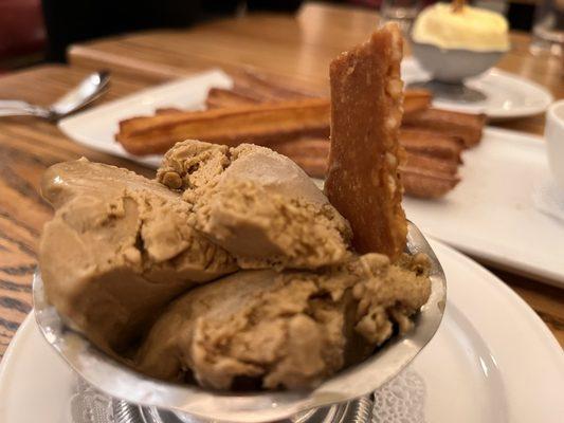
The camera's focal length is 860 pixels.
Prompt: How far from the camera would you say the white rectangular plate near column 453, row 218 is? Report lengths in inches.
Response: ~21.2 inches.

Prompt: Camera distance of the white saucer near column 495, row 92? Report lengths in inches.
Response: ~30.7 inches.

